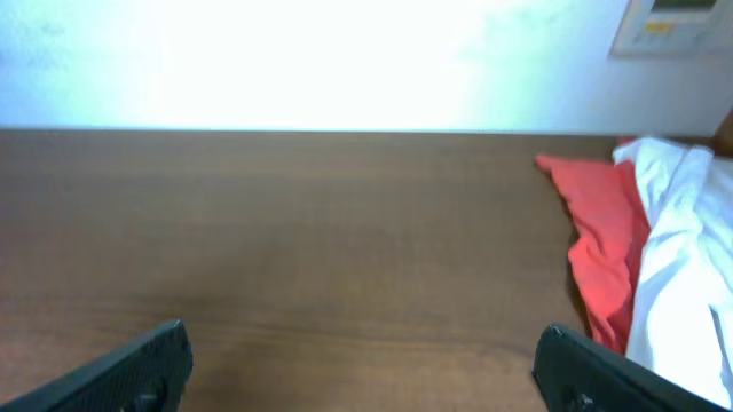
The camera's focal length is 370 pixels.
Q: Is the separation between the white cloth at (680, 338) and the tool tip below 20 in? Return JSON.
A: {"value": true}
